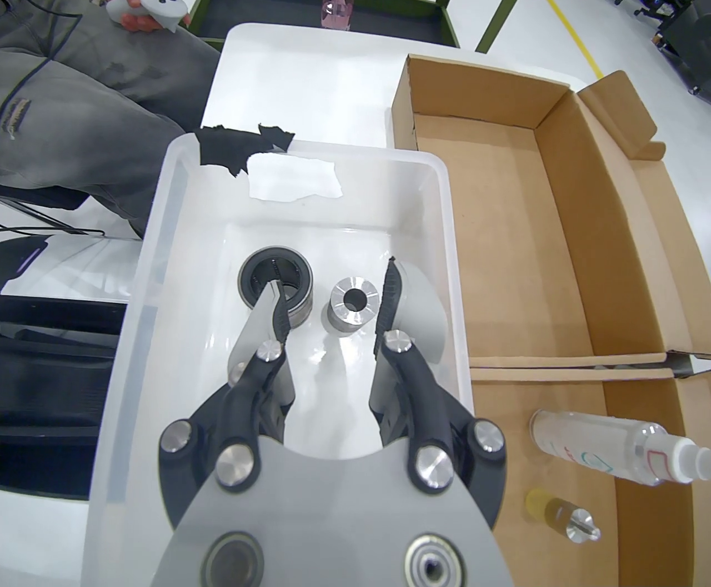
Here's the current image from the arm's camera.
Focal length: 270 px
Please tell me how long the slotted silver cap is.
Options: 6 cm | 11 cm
6 cm
